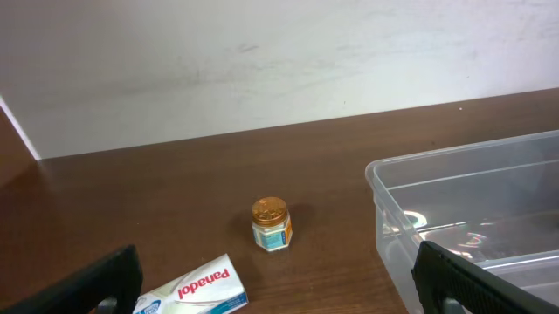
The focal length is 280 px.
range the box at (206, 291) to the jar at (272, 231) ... 8.8 centimetres
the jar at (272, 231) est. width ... 4.3 centimetres
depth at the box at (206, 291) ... 25.9 centimetres
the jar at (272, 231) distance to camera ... 30.8 centimetres
